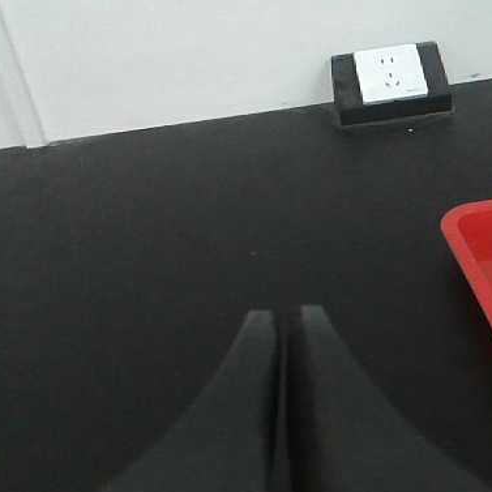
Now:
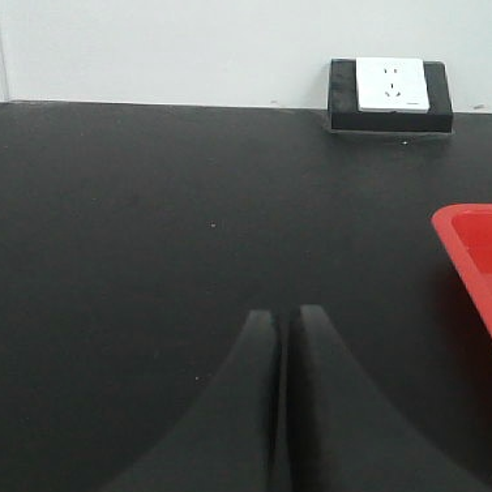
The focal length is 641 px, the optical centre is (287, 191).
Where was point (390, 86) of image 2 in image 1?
[389, 76]
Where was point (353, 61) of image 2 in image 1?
[351, 57]
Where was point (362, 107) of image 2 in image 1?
[366, 101]
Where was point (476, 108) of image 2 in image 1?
[474, 77]
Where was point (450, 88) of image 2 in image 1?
[446, 65]
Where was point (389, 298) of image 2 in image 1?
[412, 303]
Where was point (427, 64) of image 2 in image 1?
[421, 47]
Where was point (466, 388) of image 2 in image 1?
[482, 381]
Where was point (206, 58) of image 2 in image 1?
[216, 74]
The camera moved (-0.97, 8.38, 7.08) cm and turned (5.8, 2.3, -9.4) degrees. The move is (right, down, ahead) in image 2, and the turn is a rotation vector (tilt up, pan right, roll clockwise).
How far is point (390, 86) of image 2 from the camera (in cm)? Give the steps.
Same point in image 1: (389, 76)
Lens distortion: small
With the camera's turn undone = (389, 76) rotated by (-5.8, -2.3, 9.4) degrees = (374, 158)
Disparity in y = 158 - 86 = 72 px
Pixels from centre = 158 - 191 = -33 px
Depth = (focal length × move down - pixels from centre × move ahead) / disparity = (641 × 8.38 - (-33) × 7.08) / 72 = (5371.58 - (-233.64)) / 72 = 5605.22 / 72 = 77.9 cm
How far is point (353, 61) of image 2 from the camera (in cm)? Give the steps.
Same point in image 1: (351, 57)
Lens distortion: small
With the camera's turn undone = (351, 57) rotated by (-5.8, -2.3, 9.4) degrees = (340, 133)
Disparity in y = 133 - 61 = 72 px
Pixels from centre = 133 - 191 = -58 px
Depth = (focal length × move down - pixels from centre × move ahead) / disparity = (641 × 8.38 - (-58) × 7.08) / 72 = (5371.58 - (-410.64)) / 72 = 5782.22 / 72 = 80.3 cm
